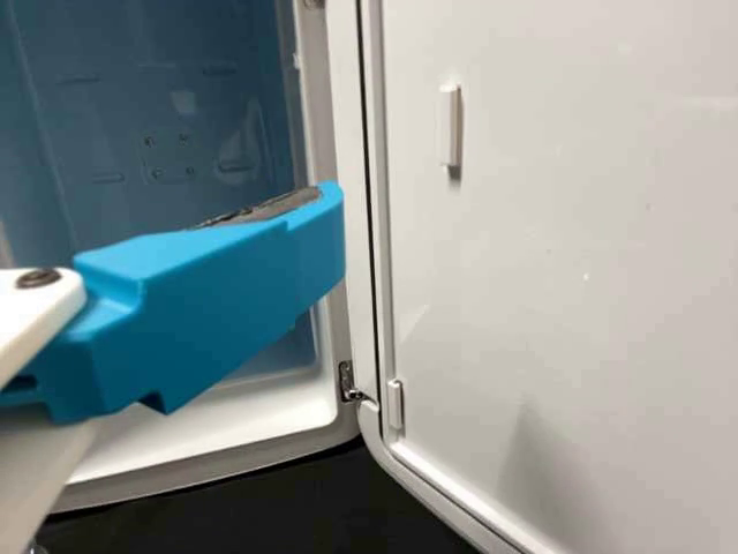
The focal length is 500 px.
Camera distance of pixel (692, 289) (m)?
0.171m

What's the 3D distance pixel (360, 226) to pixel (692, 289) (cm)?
17.4cm

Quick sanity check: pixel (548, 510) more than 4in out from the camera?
Yes

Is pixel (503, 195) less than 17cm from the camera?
No

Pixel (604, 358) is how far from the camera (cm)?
20.3cm

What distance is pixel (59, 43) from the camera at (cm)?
41.7cm

